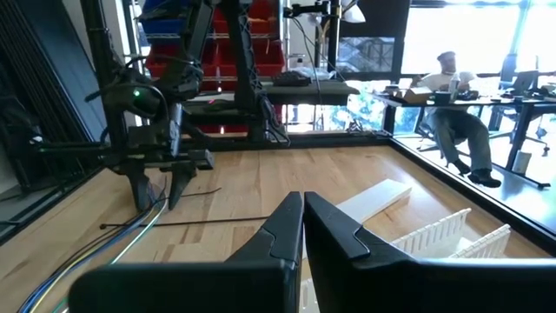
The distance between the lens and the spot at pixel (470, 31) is 3396 mm.
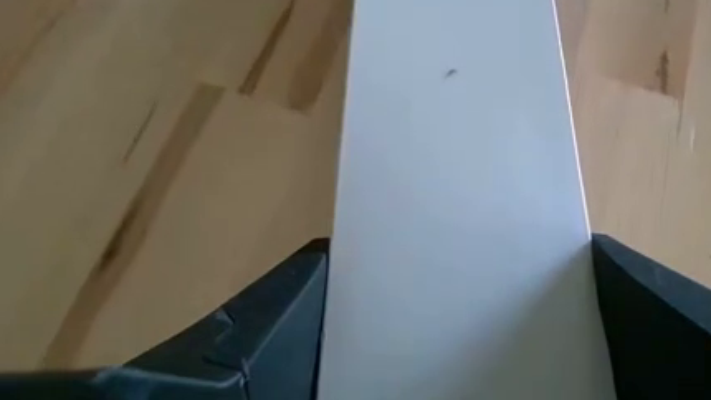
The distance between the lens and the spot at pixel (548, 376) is 86 mm.
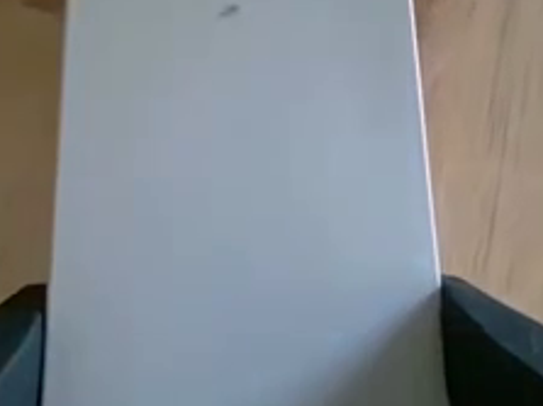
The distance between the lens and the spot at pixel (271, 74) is 119 mm.
